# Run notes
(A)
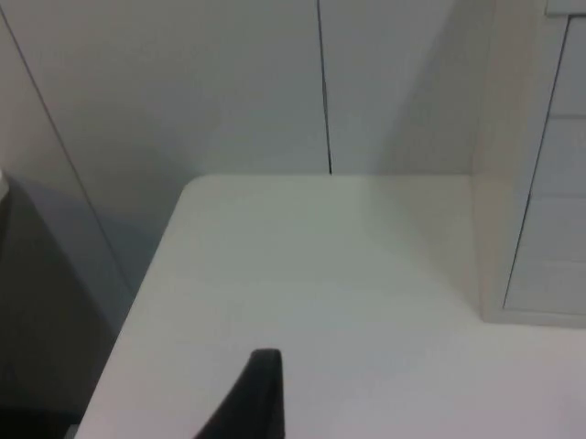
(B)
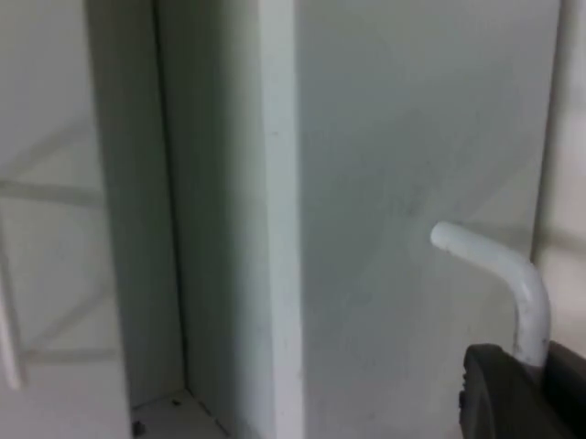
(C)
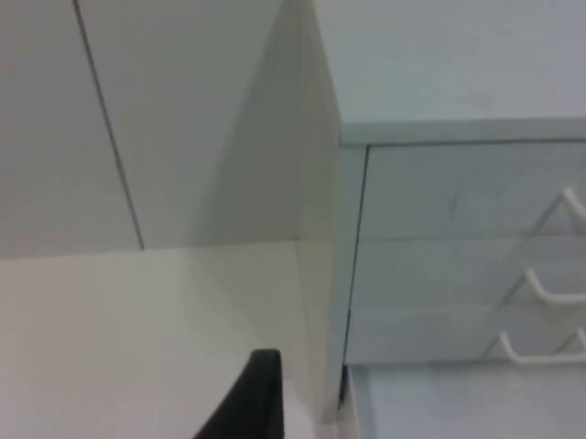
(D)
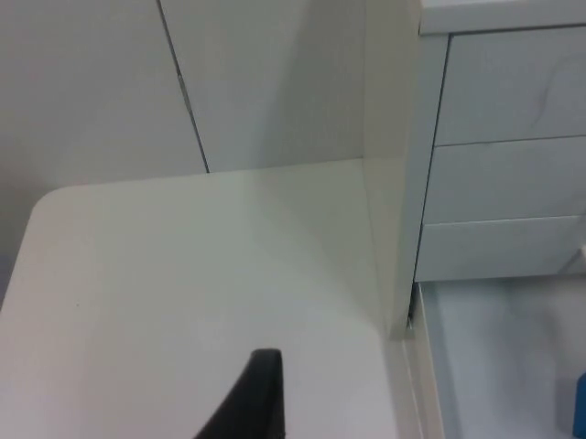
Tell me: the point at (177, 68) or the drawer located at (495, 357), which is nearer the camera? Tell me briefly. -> The drawer located at (495, 357) is nearer.
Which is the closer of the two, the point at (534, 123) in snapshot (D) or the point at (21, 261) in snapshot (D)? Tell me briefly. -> The point at (534, 123) in snapshot (D), it seems.
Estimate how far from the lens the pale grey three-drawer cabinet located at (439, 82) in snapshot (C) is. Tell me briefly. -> The camera is 32.5 cm from the pale grey three-drawer cabinet located at (439, 82) in snapshot (C).
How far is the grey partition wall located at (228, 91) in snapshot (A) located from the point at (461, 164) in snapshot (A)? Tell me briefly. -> That's roughly 32.7 cm.
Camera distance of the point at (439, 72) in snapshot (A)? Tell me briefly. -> About 67.9 cm from the camera.
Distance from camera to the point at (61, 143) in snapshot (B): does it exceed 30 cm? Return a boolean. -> false
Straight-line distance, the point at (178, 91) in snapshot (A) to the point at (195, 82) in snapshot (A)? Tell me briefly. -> My estimate is 3.0 cm.
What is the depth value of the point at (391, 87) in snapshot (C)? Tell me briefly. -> The point at (391, 87) in snapshot (C) sits about 32.0 cm away.
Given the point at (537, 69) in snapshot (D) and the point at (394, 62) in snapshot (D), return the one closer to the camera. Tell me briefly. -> The point at (537, 69) in snapshot (D) is the nearer one.
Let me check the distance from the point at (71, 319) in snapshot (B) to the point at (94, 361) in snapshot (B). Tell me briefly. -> Best guess: 2.1 cm.
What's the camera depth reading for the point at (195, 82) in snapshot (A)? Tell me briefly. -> That's 73.2 cm.
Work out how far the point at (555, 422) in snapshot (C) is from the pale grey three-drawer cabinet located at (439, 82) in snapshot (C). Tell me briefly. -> Straight line: 35.7 cm.
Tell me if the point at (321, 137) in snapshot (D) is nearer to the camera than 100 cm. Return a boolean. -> true
